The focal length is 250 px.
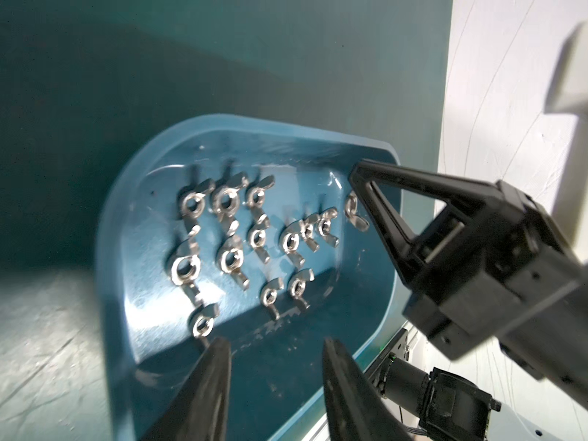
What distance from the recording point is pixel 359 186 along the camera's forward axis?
169mm

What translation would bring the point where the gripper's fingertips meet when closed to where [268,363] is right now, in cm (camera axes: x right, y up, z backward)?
(-1.4, -5.3, -9.2)

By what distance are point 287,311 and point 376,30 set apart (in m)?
0.314

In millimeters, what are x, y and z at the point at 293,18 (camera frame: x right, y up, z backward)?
(-1, 152, -196)

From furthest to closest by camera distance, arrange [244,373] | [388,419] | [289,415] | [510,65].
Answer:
[510,65], [244,373], [289,415], [388,419]

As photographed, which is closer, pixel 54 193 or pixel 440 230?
pixel 54 193

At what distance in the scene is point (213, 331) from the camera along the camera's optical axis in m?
0.176

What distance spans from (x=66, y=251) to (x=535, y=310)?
0.212 m

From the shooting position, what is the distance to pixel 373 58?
0.972 ft

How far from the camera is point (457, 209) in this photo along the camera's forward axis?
144 millimetres

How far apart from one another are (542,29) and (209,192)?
673 mm

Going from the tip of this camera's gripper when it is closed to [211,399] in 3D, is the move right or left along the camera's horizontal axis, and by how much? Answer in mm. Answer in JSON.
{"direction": "left", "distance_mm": 17}

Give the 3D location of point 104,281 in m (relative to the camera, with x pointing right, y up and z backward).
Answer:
(-0.062, -0.019, -0.078)

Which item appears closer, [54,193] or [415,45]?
[54,193]

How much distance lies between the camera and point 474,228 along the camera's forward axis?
0.439 feet

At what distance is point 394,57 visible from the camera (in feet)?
1.098

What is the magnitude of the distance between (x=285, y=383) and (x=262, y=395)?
0.060ft

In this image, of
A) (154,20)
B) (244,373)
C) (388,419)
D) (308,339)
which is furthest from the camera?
(308,339)

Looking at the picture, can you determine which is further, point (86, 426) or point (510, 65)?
point (510, 65)

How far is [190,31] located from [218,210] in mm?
101

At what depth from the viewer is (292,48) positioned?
19.8cm

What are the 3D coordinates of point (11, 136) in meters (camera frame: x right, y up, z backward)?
(-0.115, 0.032, -0.093)

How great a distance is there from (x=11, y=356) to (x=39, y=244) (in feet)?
0.155

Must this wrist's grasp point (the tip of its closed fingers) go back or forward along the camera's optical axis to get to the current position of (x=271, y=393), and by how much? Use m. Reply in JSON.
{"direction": "forward", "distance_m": 0.070}

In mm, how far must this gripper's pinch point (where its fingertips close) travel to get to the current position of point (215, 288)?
91

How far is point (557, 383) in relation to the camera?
0.402ft

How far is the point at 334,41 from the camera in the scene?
0.781 feet
